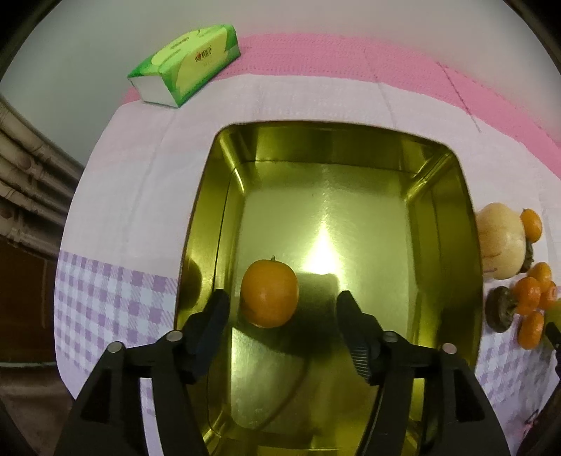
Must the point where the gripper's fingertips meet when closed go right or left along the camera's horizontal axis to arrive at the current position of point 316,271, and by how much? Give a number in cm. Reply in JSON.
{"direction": "right", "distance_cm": 2.4}

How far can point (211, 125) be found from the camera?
19.2 cm

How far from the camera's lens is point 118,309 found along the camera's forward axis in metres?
0.15

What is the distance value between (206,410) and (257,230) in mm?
146

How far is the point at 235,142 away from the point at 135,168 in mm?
136

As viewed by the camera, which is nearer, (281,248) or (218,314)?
(218,314)

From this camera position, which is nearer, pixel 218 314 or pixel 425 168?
pixel 218 314

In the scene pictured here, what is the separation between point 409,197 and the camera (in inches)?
6.10

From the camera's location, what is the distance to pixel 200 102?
0.21 meters

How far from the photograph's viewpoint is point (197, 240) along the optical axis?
0.387ft

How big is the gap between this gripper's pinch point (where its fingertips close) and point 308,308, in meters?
0.03

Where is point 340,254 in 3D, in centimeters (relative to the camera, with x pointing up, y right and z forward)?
(-1.2, 4.1, 14.8)

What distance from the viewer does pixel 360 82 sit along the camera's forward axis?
0.20 m

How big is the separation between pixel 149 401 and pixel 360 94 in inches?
14.89

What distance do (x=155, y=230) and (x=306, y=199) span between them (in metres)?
0.13

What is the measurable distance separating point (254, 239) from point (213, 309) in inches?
2.88

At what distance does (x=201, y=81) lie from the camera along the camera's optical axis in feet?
0.68

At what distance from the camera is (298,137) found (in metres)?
0.14

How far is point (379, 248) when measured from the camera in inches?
5.78

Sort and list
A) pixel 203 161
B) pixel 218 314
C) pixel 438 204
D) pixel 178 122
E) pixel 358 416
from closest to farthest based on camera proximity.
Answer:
pixel 218 314 < pixel 358 416 < pixel 438 204 < pixel 203 161 < pixel 178 122

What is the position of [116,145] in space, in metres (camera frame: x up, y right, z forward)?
(0.124, -0.223, 0.207)

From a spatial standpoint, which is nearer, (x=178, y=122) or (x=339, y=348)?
(x=339, y=348)

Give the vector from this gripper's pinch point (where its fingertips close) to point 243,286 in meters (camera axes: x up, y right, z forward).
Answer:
(0.006, -0.022, -0.007)

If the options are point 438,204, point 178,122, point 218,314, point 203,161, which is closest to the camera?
point 218,314

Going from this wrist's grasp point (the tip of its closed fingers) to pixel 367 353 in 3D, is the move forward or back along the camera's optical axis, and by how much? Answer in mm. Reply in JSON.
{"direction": "back", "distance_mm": 62}

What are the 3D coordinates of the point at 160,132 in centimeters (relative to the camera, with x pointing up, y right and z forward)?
(12.3, -14.2, 20.1)

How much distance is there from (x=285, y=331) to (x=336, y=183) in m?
0.12
